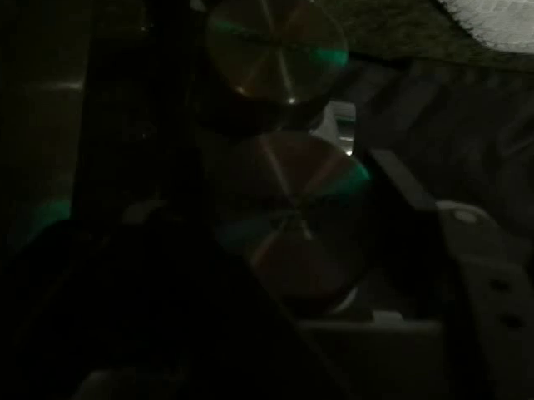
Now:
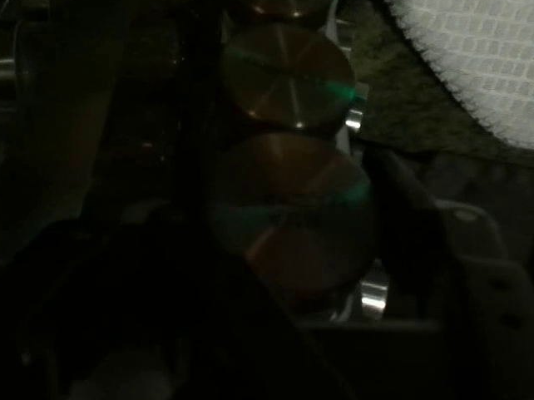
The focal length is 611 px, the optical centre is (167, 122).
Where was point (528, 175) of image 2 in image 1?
[499, 79]
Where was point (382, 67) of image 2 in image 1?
out of view
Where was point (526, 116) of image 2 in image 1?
[508, 18]
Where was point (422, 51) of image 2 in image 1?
out of view
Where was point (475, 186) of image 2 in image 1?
[446, 93]
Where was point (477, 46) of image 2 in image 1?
out of view
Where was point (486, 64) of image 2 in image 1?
out of view
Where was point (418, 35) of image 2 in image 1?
out of view
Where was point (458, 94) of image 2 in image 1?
out of view
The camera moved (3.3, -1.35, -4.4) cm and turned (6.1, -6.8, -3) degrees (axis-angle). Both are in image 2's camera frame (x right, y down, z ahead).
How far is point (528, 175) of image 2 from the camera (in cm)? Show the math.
Same point in image 1: (499, 79)
Lens distortion: small
Corrected for the turn = (499, 79) rotated by (-6.1, 6.8, 3) degrees = (600, 164)
Parallax in x = 600 - 528 = 72 px
Pixels from centre = 600 - 167 = 433 px
Depth = (focal length * move right - pixels from centre * move ahead) / parallax = (611 * 3.3 - 433 * (-4.4)) / 72 = (2016.3 - (-1905.2)) / 72 = 3921.5 / 72 = 54.5 cm
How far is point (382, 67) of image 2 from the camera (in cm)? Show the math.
Same point in image 1: out of view, so can't triangulate
Depth by eye: about 48.6 cm
